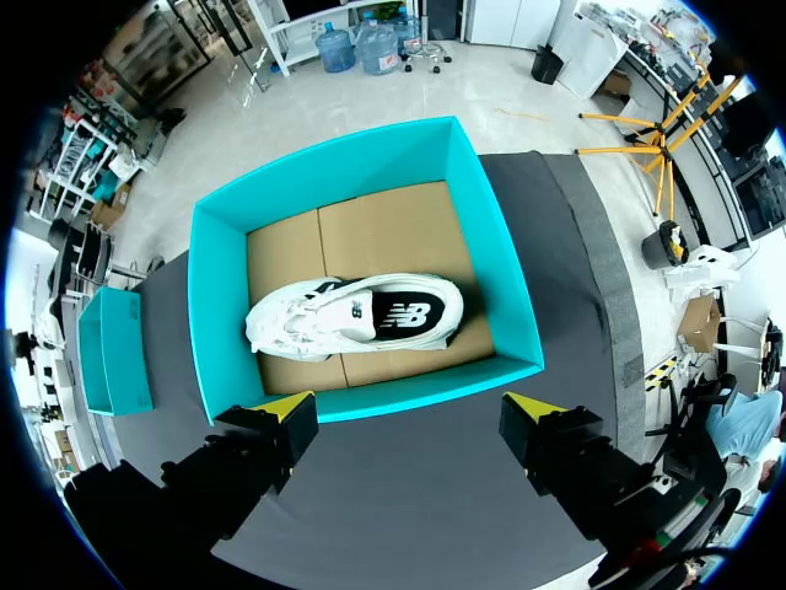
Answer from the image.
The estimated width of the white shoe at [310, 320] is 3 in.
